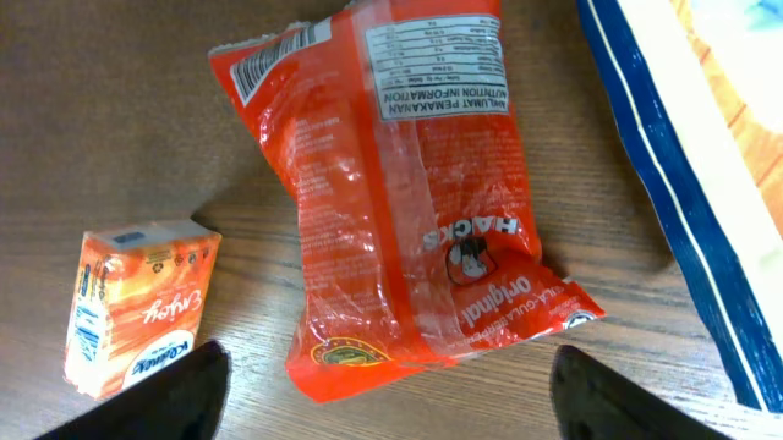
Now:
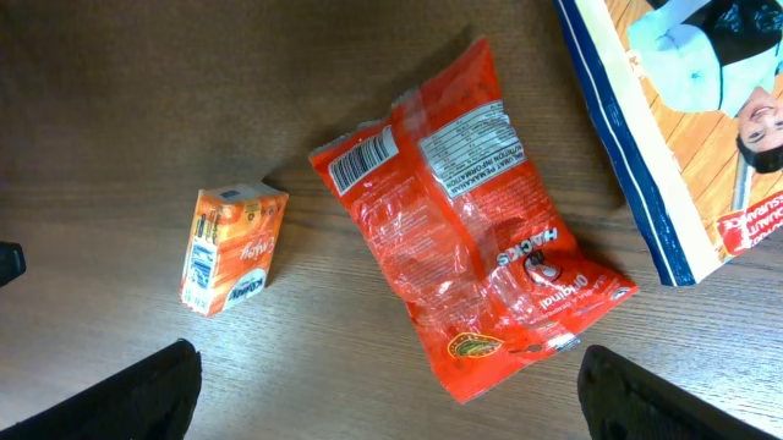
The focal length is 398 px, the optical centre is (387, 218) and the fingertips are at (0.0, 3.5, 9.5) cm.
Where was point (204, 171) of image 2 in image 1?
[126, 202]
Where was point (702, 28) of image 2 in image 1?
out of view
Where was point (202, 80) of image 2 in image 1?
[124, 90]
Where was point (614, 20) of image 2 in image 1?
out of view
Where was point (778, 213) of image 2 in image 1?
out of view
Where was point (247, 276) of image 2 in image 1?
[162, 342]
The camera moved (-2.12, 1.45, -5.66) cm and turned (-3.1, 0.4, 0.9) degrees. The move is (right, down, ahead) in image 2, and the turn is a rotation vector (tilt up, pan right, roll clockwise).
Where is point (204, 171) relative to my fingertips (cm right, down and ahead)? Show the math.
In image 1: (126, 202)
Lens distortion: small
Without the rotation = (126, 202) rotated by (3.1, -0.4, -0.9) degrees = (121, 184)
Disparity in x = 121 - 204 = -83 px
Pixels from centre = 121 - 387 = -266 px
Depth = (focal length * move right - pixels from centre * move ahead) / disparity = (398 * (-2.12) - (-266) * (-5.66)) / (-83) = (-843.76 - 1505.56) / (-83) = -2349.32 / (-83) = 28.3 cm
Right of the camera = (x - centre x) * depth / focal length = (204 - 387) * 28.3 / 398 = -13.0 cm
Down from the camera = (y - centre y) * depth / focal length = (171 - 218) * 28.3 / 398 = -3.3 cm
From the fingertips = (right, down, depth) - fingertips = (-13.0, -3.3, 28.3) - (0.0, 3.5, 9.5) = (-13.0, -6.8, 18.8) cm
Would the fingertips close on that exact spot? no
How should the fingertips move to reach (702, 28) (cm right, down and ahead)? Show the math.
In image 1: out of view, so can't triangulate
Depth ≈ 13.2 cm
Right of the camera ≈ 10.6 cm
Down from the camera ≈ -6.4 cm
From the fingertips = (right, down, depth) - fingertips = (10.6, -6.4, 13.2) - (0.0, 3.5, 9.5) = (10.6, -9.9, 3.7) cm
Would the fingertips close on that exact spot? no
